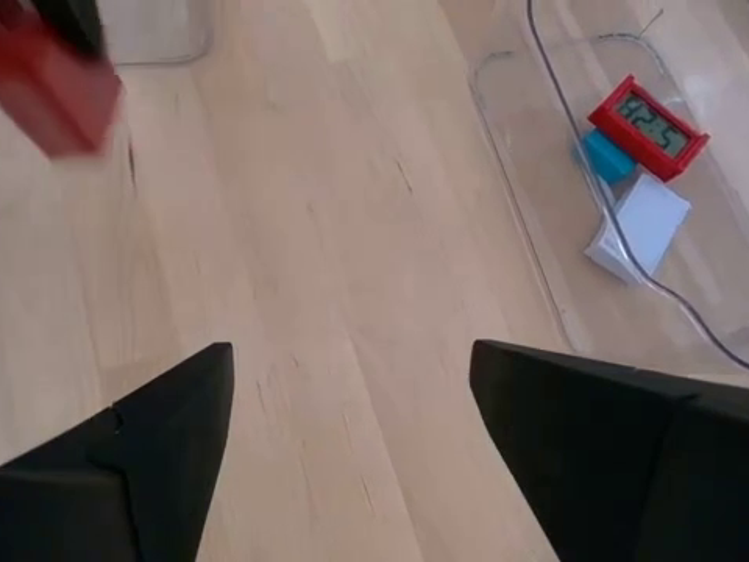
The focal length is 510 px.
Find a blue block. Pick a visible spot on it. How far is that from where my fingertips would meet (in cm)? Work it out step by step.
Where the fingertips would meet: at (360, 367), depth ≈ 10.9 cm
Blue block: at (614, 164), depth ≈ 32.2 cm
Ahead = object depth - fingertip depth = 32.2 - 10.9 = 21.3 cm
Right of the fingertips ≈ 18.3 cm
Down from the fingertips ≈ -9.3 cm
Distance = √(ahead² + right² + down²) = √(21.3² + 18.3² + (-9.3)²) = 29.6 cm
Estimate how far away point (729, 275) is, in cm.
32.3
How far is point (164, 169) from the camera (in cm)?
31.9
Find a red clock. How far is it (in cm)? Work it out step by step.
Location: (659, 139)
Edge pixels: (608, 98), (690, 162)
Size in the image = √((690 - 608)² + (162 - 98)²) = 104 px
Real size ≈ 6.2 cm
Depth = focal length · real size / size in the image = 510 · 6.2 / 104 = 30.4 cm
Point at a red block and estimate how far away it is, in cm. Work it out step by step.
Location: (55, 88)
Edge pixels: (6, 112), (69, 49)
Size in the image = √((69 - 6)² + (112 - 49)²) = 89 px
Real size ≈ 3.4 cm
Depth = focal length · real size / size in the image = 510 · 3.4 / 89 = 19.5 cm
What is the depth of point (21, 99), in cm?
18.6
